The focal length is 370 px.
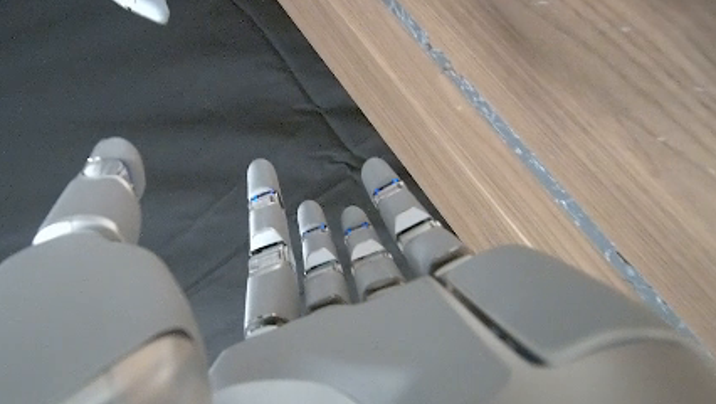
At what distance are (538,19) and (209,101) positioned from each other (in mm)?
541

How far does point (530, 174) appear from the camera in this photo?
12.53 inches

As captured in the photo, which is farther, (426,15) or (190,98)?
(190,98)

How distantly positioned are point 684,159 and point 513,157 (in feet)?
0.395

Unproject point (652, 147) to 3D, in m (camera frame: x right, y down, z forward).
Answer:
(0.139, -0.024, 0.217)

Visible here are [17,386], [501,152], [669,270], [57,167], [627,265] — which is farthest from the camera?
[57,167]

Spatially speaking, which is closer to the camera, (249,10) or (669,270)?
(669,270)

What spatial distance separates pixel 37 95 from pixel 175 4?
0.323 meters

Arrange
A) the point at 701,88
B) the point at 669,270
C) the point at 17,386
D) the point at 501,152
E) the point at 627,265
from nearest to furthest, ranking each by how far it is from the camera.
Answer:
1. the point at 17,386
2. the point at 701,88
3. the point at 669,270
4. the point at 627,265
5. the point at 501,152

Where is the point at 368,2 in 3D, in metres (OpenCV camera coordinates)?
(0.006, -0.173, 0.370)

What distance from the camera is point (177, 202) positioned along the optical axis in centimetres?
60.2

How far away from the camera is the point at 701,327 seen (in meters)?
0.264

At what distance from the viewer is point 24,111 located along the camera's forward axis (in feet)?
2.076

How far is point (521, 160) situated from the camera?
0.316 meters

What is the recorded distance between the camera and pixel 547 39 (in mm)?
229

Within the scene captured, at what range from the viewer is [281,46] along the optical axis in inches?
25.00

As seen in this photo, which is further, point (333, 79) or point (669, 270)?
point (333, 79)

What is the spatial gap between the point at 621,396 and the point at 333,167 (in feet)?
1.828

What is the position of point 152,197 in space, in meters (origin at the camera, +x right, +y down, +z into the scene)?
(-0.363, -0.008, 0.603)

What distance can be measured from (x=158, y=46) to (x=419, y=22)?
54.3cm

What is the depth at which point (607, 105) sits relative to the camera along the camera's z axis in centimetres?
22.2

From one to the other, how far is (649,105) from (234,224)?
52.1 centimetres

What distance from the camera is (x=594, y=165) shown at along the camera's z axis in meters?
0.257
